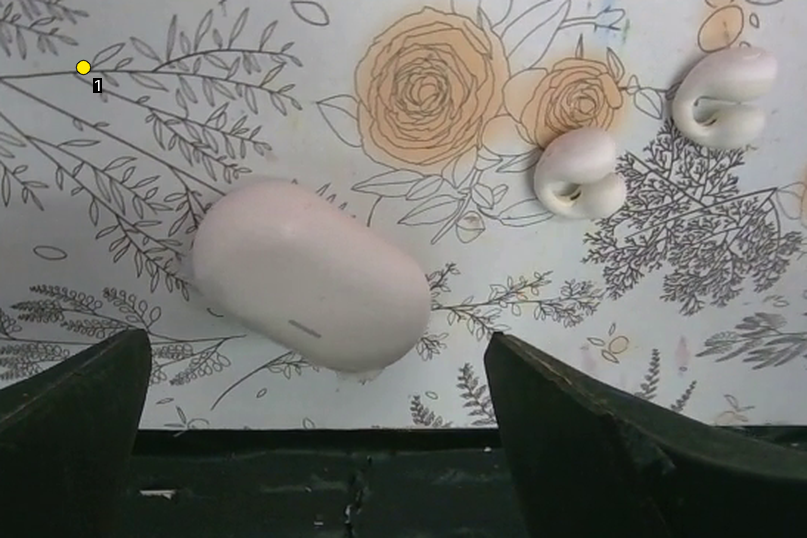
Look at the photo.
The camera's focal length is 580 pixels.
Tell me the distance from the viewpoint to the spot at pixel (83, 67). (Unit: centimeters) approx. 13.1 centimetres
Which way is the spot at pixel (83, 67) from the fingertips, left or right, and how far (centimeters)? 5.4 centimetres left
